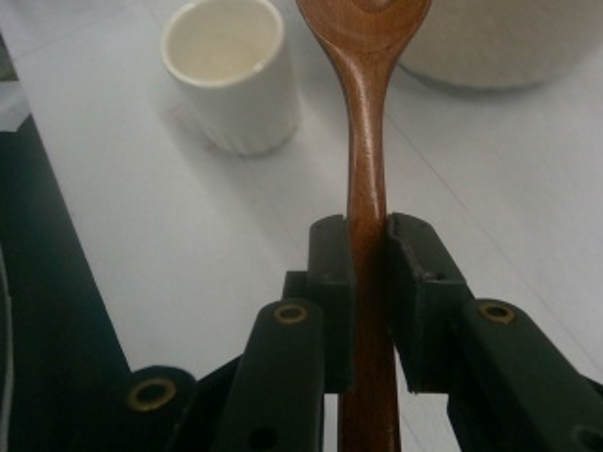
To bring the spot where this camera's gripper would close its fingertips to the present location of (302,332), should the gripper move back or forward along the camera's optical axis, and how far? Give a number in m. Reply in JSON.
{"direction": "back", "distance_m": 0.046}

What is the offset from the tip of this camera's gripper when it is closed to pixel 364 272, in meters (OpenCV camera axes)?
(-0.003, 0.004, -0.019)

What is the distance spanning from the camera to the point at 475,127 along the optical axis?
243mm

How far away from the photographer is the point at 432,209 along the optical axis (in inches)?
8.99

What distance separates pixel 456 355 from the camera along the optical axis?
70 mm

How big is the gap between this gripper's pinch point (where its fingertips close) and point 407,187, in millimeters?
136

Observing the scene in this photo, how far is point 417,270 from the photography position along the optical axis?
7.4 cm

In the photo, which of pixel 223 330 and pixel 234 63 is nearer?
pixel 223 330

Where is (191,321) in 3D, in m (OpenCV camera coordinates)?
(-0.059, 0.051, 0.226)

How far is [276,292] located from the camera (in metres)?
0.23

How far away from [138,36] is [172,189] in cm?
13.5

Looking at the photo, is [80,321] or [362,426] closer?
[362,426]

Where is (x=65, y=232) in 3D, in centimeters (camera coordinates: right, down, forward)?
(-17.5, 0.5, 31.6)

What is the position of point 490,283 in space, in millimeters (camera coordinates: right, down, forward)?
(100, 30, 209)

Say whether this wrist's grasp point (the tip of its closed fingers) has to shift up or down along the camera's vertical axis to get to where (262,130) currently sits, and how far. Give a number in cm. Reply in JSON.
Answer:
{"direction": "up", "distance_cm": 6.0}

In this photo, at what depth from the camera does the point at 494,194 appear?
22.6 cm

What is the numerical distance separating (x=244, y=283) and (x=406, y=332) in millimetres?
161

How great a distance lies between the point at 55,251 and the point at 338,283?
306mm

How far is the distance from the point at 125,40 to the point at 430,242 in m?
0.31

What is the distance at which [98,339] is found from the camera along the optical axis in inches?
11.36

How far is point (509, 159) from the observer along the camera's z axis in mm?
233

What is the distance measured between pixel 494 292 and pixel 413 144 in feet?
0.32

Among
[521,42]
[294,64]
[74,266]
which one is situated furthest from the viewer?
[74,266]

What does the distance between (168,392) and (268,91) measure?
6.96 inches

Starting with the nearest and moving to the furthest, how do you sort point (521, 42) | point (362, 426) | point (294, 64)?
point (362, 426) < point (521, 42) < point (294, 64)

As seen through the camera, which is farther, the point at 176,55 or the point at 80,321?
the point at 80,321

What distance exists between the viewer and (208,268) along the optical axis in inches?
9.26
